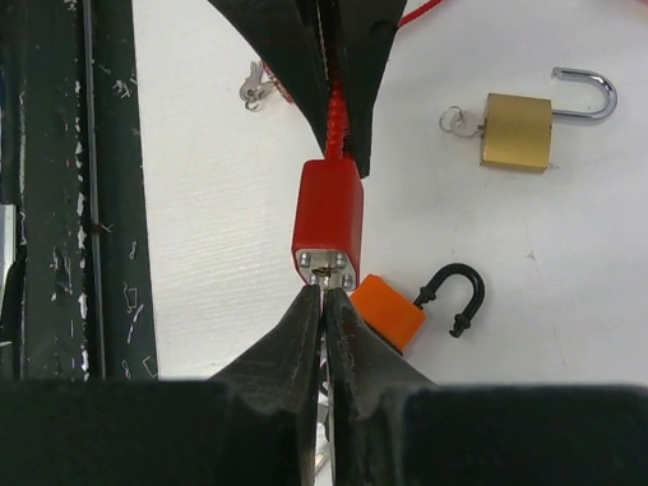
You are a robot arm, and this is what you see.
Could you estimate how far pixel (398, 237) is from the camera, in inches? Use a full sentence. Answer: The estimated depth of pixel (398, 237) from the camera is 12.3 inches.
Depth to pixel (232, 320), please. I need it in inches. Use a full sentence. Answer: By my estimate, pixel (232, 320) is 12.2 inches from the camera.
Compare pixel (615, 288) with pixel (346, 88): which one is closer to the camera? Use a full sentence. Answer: Looking at pixel (615, 288) and pixel (346, 88), what sits nearer the lens is pixel (346, 88).
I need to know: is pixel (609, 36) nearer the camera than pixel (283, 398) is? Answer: Nope.
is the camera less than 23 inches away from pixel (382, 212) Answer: Yep.
